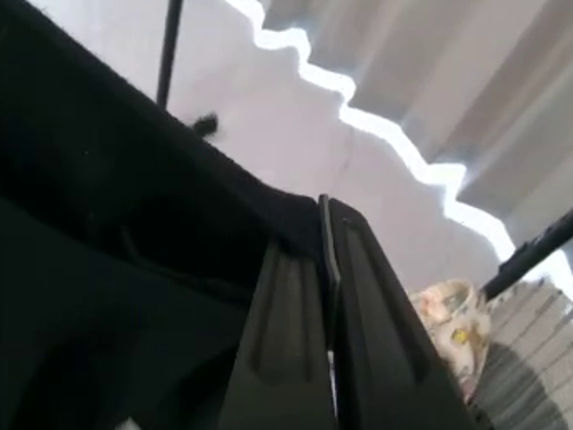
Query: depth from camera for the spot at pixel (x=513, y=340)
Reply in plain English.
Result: I'd estimate 0.89 m.
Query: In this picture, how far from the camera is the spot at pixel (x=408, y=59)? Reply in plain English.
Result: The depth is 1.32 m.
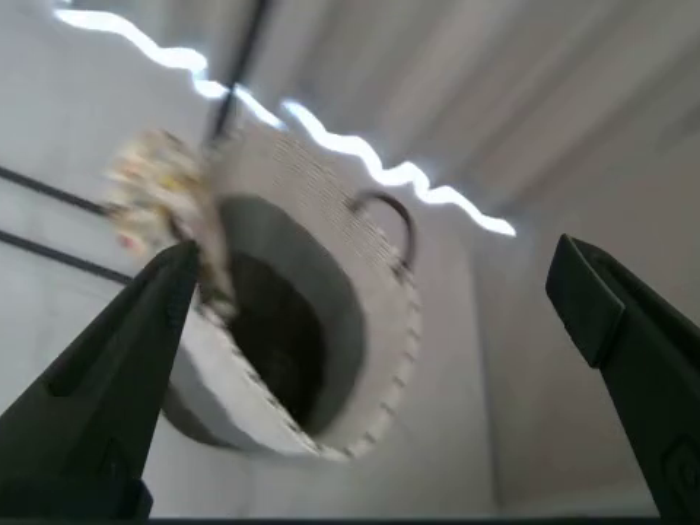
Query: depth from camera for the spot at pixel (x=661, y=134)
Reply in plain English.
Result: I'd estimate 1.18 m.
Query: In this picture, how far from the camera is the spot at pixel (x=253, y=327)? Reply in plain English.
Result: The depth is 1.05 m.
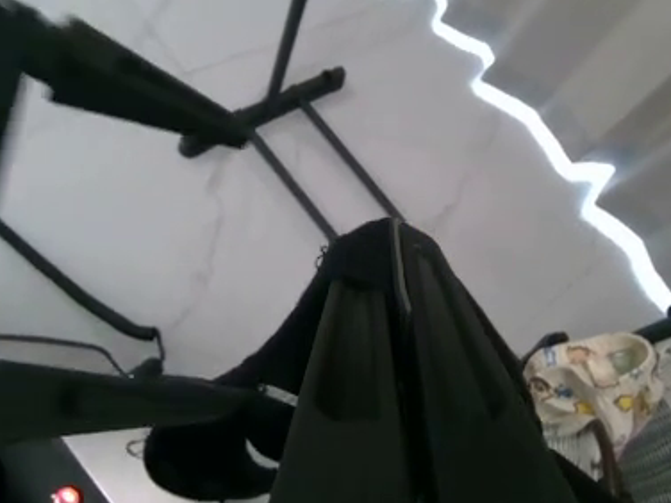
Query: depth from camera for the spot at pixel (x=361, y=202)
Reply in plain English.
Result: I'd estimate 1.17 m.
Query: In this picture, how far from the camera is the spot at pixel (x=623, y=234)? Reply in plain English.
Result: The depth is 1.28 m.
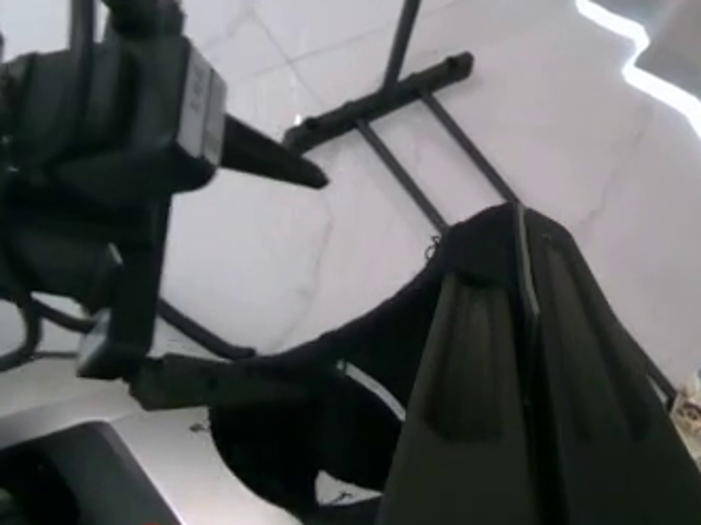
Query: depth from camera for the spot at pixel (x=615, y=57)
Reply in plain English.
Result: I'd estimate 1.32 m.
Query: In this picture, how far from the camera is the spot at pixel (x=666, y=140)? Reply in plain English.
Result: The depth is 1.26 m.
